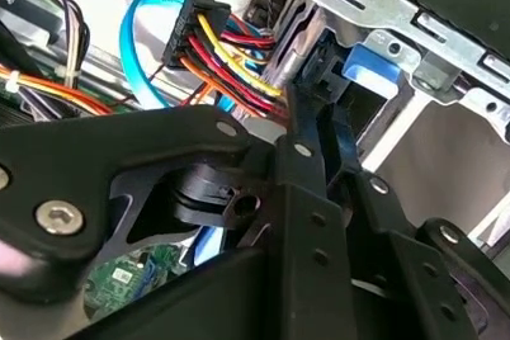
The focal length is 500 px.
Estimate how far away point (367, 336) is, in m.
0.08
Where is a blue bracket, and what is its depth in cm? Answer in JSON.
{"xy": [371, 58], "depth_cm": 14.3}
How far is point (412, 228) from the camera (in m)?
0.12
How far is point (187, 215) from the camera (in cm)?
10.8
